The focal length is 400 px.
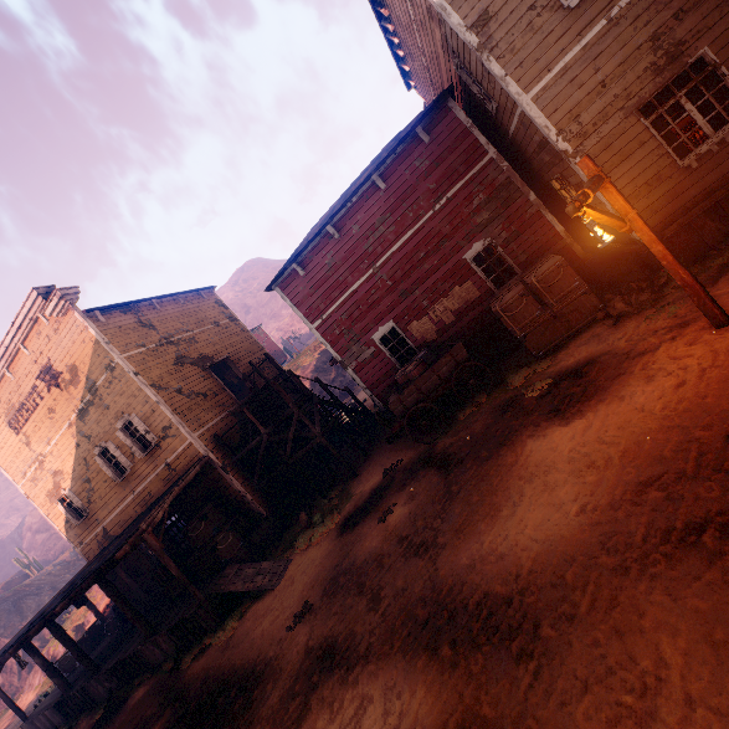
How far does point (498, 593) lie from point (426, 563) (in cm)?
186

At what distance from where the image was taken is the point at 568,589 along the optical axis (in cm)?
453

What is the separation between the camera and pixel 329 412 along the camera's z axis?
15.3 m

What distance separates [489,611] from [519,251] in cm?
994

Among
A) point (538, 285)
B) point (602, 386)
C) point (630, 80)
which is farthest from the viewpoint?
point (538, 285)

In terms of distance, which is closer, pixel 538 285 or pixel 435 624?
pixel 435 624

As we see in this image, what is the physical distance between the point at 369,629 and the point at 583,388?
5.82 m

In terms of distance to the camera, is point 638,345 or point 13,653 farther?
point 13,653

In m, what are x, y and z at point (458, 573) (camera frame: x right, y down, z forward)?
(1.41, 3.12, 6.06)

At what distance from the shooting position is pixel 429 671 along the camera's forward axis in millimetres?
4987

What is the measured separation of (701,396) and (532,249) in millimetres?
7494

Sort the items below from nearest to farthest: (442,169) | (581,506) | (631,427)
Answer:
1. (581,506)
2. (631,427)
3. (442,169)

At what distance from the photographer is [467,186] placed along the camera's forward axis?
1178 centimetres

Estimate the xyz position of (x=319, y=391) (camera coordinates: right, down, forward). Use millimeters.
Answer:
(-4221, 2521, 37137)

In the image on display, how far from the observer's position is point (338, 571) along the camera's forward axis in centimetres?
907

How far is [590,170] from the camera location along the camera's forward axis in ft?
19.9

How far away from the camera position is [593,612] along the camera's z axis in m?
4.10

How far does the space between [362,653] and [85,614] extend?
35662 millimetres

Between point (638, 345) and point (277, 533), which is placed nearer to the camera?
point (638, 345)

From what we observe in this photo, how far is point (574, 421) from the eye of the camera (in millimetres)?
7128

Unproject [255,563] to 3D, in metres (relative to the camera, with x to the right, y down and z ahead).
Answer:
(-3.43, 6.19, 12.44)

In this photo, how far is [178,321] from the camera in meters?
18.1

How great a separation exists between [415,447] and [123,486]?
12.6 m
